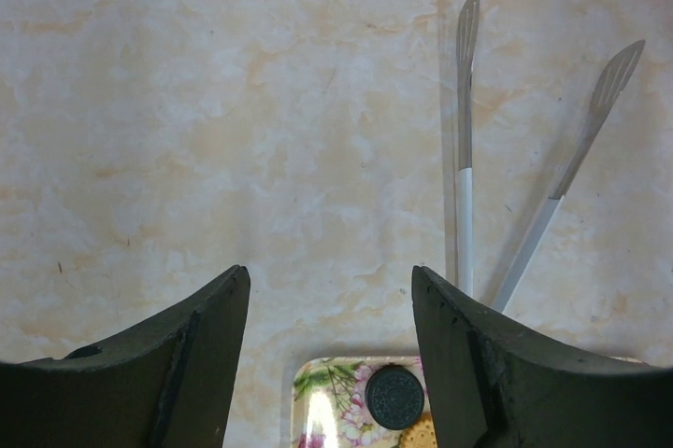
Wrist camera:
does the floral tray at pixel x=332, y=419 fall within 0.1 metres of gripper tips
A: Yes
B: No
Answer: B
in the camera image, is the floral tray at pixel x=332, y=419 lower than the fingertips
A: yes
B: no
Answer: A
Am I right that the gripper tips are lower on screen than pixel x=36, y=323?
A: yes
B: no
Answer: B
